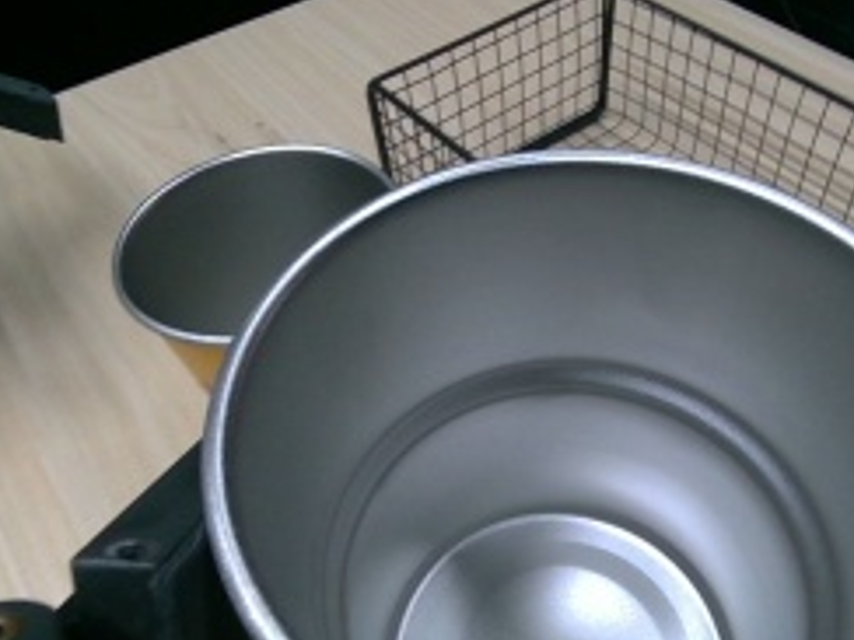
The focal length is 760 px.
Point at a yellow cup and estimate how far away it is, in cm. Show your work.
Pixel: (215, 232)
Endpoints: (148, 326), (309, 146)
Size in pixels = √((309 - 148)² + (326 - 146)²) = 241 px
True size ≈ 7.7 cm
Depth = focal length × true size / size in pixels = 760 × 7.7 / 241 = 24.3 cm
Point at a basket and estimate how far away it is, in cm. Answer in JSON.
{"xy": [789, 138], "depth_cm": 41.4}
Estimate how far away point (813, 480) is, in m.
0.096
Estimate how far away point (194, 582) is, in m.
0.069
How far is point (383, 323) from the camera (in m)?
0.093
